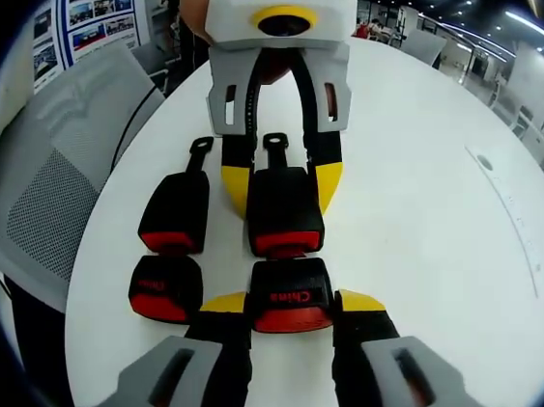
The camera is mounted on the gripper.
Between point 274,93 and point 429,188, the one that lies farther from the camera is point 274,93.
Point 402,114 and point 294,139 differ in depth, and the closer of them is point 294,139.
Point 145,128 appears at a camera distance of 11.1 inches.
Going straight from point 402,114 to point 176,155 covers 13.7 inches.
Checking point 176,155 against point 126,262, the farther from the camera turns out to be point 176,155.
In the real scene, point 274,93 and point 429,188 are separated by 11.0 inches, point to point.
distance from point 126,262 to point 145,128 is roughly 9.5 inches
